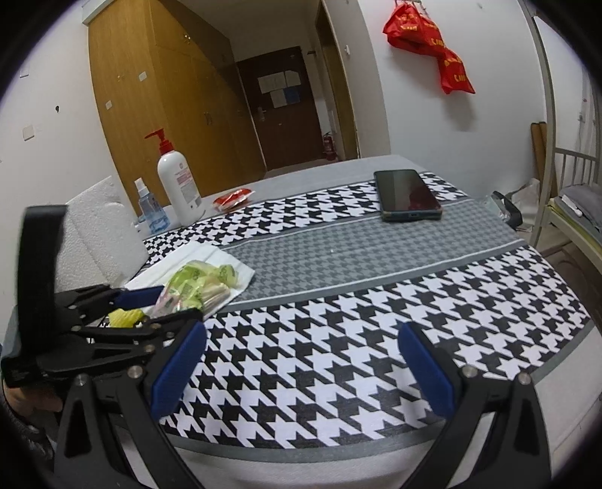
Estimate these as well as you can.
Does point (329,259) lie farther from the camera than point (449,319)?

Yes.

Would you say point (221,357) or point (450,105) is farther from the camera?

Point (450,105).

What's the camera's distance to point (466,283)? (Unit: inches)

Roughly 6.1in.

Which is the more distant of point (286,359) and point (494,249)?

Point (494,249).

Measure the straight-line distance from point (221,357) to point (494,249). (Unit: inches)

Roughly 10.7in.

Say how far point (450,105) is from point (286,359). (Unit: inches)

Roughly 60.0in.

